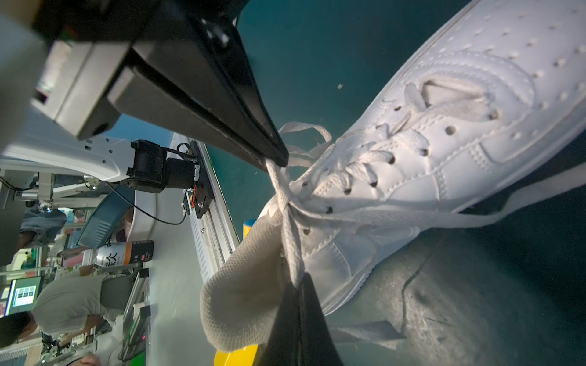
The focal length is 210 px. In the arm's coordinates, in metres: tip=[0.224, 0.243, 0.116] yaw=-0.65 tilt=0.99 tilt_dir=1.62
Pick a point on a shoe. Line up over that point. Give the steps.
Shoe: pixel (479, 109)
Going straight down, the gripper lands at: (322, 274)
Error right in the picture ≈ 0.073 m
Error up in the picture ≈ 0.067 m
Picture right, in the arm's axes = (cos(yaw), sin(yaw)) = (cos(-0.65), sin(-0.65)) = (0.796, -0.605)
Picture up, in the arm's axes = (-sin(yaw), cos(yaw)) = (0.605, 0.796)
Move = error right × picture right + error up × picture up = 0.073 × (0.796, -0.605) + 0.067 × (0.605, 0.796) = (0.099, 0.009) m
New position = tip + move = (0.224, 0.243) + (0.099, 0.009) = (0.323, 0.252) m
Length of the move = √(0.099² + 0.009²) = 0.099 m
Lined up to begin with (within 0.02 m)? 0.099 ≥ 0.02, so no
